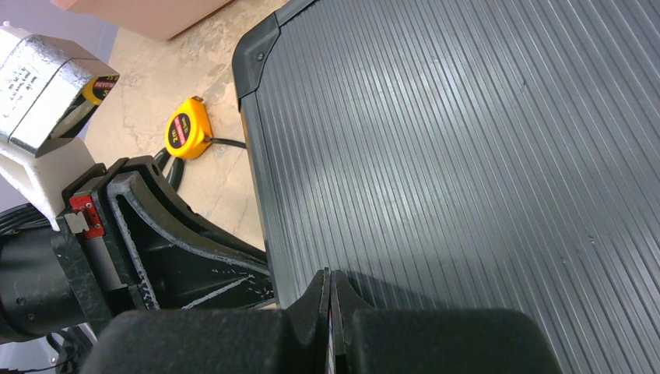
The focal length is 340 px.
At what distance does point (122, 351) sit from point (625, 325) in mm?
130

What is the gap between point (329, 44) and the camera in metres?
0.17

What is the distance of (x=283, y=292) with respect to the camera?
16.8 centimetres

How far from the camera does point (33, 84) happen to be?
12.5 centimetres

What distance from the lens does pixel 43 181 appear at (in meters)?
0.13

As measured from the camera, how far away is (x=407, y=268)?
137mm

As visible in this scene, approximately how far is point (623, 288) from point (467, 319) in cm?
10.1

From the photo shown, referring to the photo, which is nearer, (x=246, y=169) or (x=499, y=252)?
(x=499, y=252)

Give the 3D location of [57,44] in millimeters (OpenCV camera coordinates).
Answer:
(-109, -58, 131)

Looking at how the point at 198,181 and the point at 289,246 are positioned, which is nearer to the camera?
the point at 289,246

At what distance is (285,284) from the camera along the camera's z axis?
0.17m

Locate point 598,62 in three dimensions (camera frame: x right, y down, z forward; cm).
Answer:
(8.8, -4.3, 11.1)

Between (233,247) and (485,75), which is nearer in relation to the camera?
(485,75)

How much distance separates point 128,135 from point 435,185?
18.43 inches

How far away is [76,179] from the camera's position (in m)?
0.16

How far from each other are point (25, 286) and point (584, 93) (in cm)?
24.3

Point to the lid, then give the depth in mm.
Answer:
[467, 156], 131 mm

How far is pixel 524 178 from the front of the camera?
0.12 m
